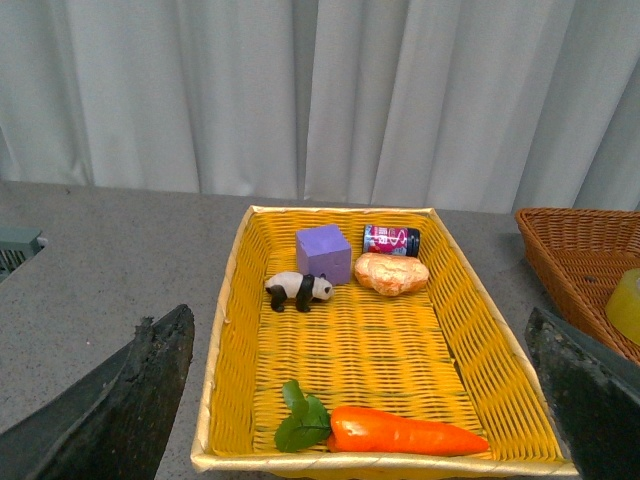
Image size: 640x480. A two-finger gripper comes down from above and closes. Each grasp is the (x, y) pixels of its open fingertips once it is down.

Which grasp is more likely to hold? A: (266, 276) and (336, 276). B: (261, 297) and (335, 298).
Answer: B

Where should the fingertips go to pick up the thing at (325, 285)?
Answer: [[261, 297], [335, 297]]

